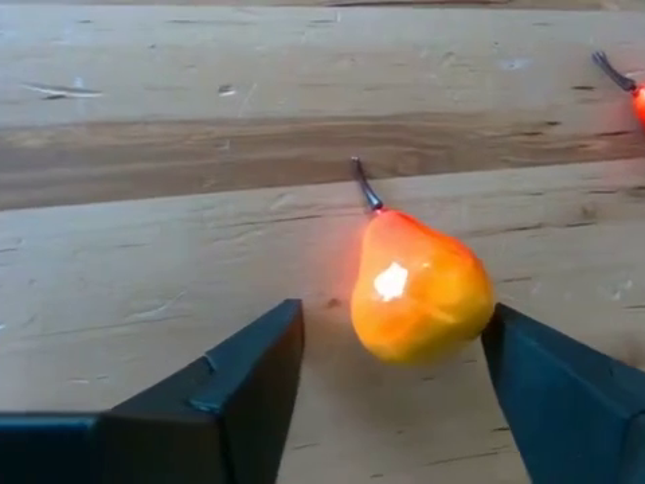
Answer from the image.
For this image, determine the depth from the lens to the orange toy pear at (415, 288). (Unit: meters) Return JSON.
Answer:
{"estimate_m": 0.086}
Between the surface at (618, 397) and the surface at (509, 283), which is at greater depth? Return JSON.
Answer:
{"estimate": "surface at (509, 283)"}
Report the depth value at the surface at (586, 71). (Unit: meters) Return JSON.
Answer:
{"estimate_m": 0.120}
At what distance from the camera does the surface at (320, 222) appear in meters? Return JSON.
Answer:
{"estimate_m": 0.109}
